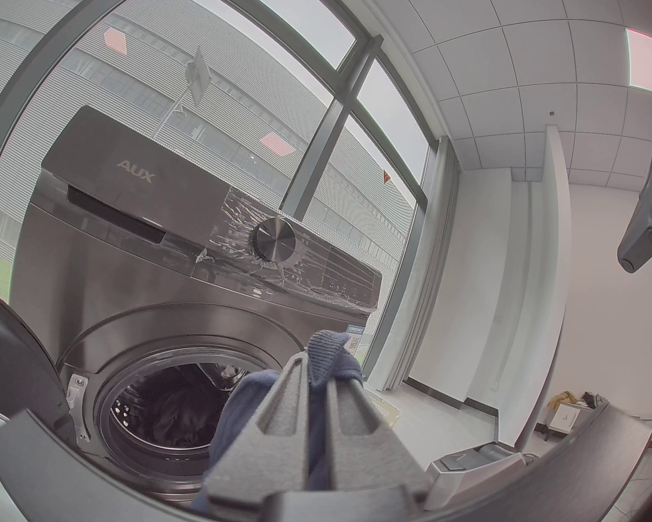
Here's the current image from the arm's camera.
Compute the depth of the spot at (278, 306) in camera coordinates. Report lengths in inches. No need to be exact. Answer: 12 in
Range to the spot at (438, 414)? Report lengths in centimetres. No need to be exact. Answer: 161 cm
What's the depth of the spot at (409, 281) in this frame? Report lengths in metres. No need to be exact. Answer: 1.96 m
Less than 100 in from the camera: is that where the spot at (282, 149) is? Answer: yes
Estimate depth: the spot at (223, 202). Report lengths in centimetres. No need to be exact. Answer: 23 cm
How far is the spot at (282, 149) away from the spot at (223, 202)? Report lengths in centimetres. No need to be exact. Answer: 104 cm
